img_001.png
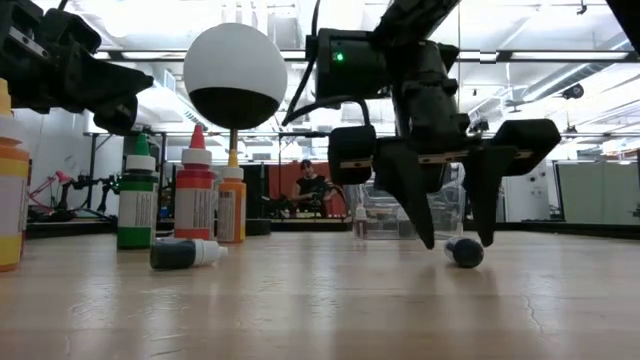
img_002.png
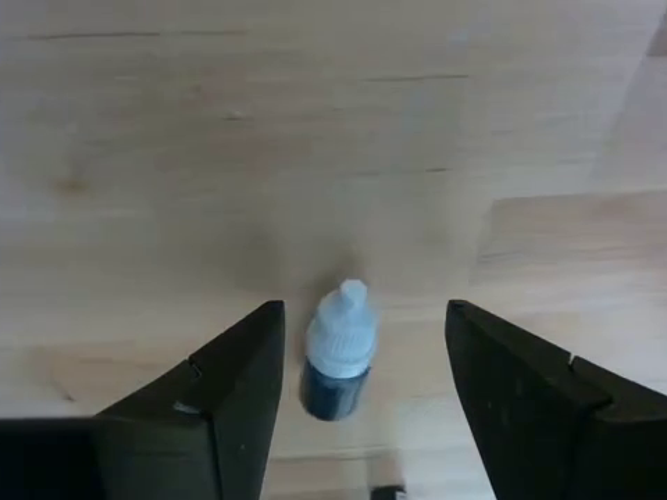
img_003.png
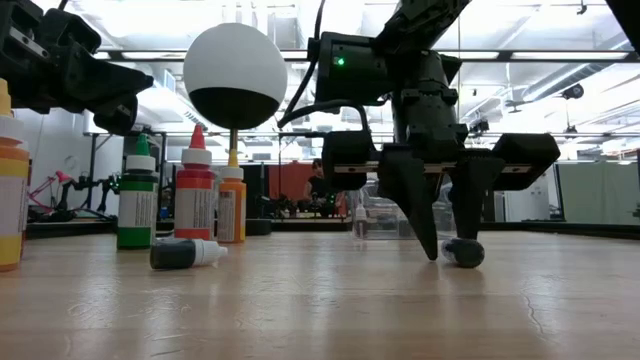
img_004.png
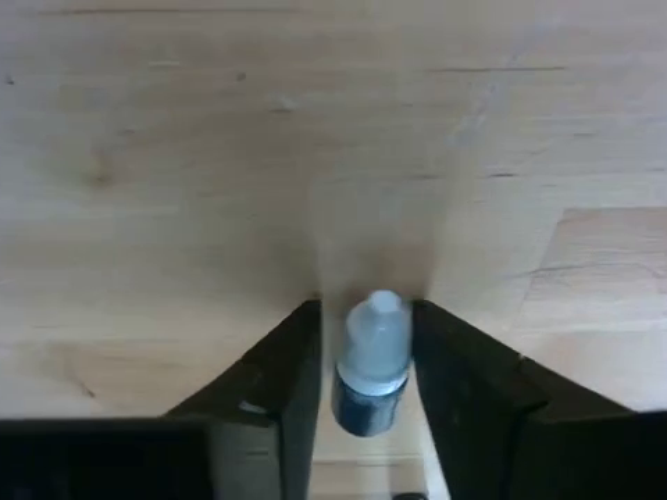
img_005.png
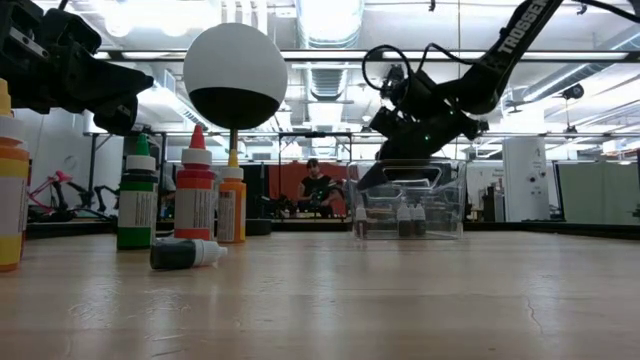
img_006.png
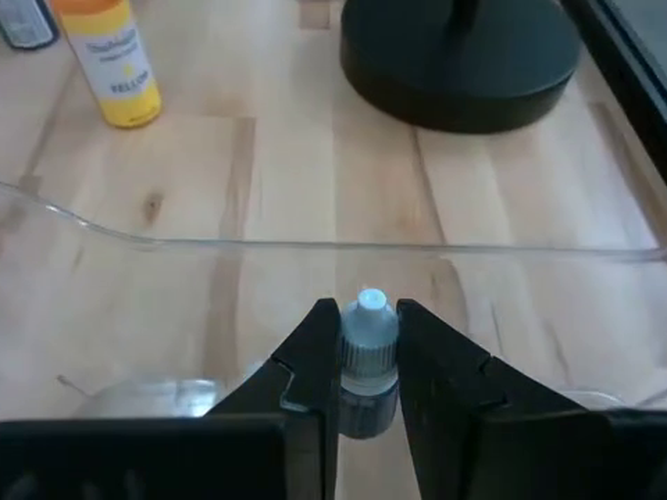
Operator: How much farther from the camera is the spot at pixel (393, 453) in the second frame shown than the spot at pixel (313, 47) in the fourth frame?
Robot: 13.4 cm
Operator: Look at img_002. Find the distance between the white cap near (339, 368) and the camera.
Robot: 11.3 cm
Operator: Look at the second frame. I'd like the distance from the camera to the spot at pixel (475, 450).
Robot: 20.0 cm
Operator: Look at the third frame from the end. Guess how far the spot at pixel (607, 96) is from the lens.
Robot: 7.1 cm
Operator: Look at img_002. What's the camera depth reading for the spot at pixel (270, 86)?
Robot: 7.8 cm
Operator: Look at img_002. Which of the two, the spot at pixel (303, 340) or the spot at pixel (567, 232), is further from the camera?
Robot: the spot at pixel (303, 340)
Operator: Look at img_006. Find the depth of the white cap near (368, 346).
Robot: 9.5 cm
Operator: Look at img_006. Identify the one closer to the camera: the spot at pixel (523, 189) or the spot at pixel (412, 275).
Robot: the spot at pixel (412, 275)
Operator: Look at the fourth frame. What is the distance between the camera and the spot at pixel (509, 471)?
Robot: 6.1 cm
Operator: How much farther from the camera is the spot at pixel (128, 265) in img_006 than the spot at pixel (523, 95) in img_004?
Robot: 13.7 cm
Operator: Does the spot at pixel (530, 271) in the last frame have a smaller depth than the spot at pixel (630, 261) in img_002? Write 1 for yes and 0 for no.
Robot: 0
